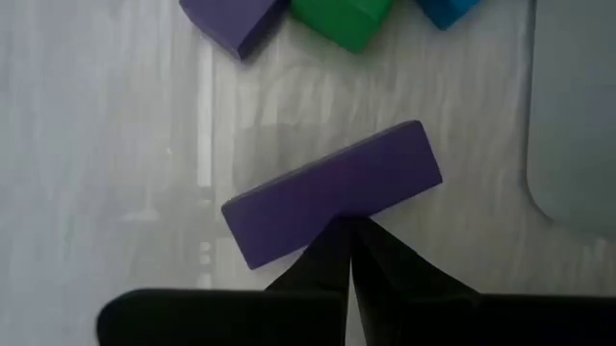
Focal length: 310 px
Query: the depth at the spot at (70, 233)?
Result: 0.118 metres
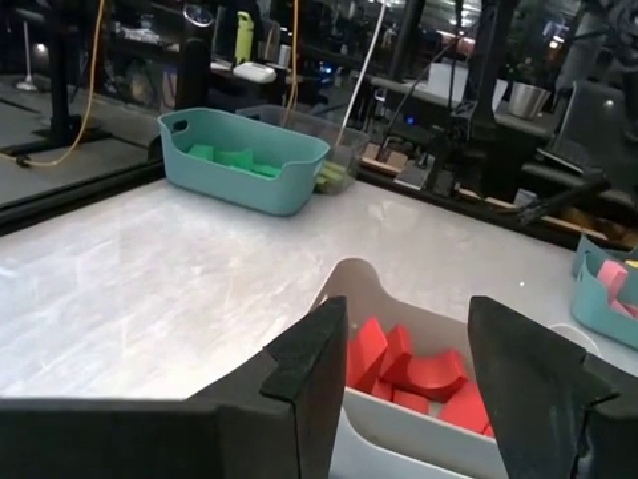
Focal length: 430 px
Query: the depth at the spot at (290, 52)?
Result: 2.711 metres
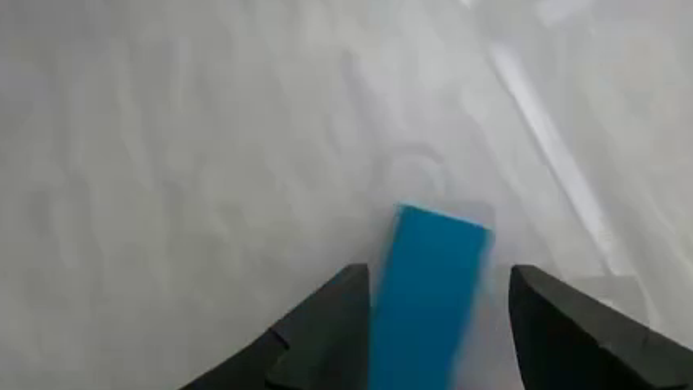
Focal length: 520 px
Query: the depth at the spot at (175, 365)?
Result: 0.157 metres
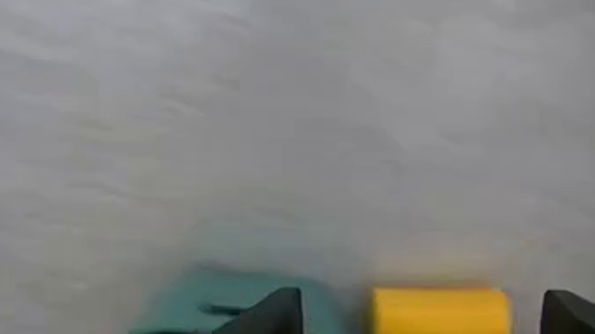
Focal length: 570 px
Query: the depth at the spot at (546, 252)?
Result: 0.274 metres
